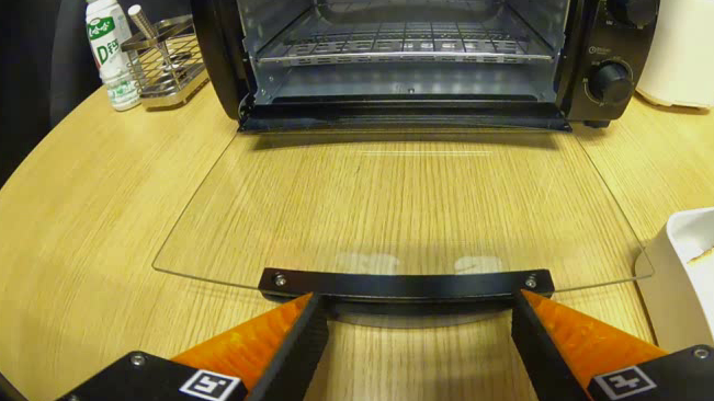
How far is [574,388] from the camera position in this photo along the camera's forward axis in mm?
71

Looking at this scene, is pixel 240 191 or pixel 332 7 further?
pixel 332 7

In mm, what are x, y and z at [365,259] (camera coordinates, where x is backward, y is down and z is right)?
(-201, 38, 4)

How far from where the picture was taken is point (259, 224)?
0.758 ft

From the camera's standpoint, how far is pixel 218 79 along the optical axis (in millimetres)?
254

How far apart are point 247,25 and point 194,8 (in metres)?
0.047

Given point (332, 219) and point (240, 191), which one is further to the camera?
point (240, 191)

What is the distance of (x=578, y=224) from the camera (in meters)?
0.195

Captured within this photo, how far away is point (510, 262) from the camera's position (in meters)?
0.184

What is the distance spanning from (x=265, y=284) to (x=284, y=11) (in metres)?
0.277

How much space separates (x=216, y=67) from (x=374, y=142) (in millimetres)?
146

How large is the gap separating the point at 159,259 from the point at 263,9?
0.235 m

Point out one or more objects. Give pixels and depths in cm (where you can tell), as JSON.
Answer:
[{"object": "white cup", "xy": [678, 260], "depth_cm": 11.7}, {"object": "white appliance", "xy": [691, 44], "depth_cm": 20.5}, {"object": "table", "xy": [66, 219]}, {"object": "small bottle", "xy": [110, 46]}, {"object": "wire basket", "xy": [165, 60]}, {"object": "door handle", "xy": [406, 284], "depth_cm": 16.5}]

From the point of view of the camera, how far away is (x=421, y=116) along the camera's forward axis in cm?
25.5

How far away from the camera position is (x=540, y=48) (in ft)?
0.795

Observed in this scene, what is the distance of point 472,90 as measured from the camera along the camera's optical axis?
0.265 metres

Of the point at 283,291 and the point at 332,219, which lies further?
the point at 332,219

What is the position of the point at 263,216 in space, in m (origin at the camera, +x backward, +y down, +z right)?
(-0.236, 0.013, -0.063)
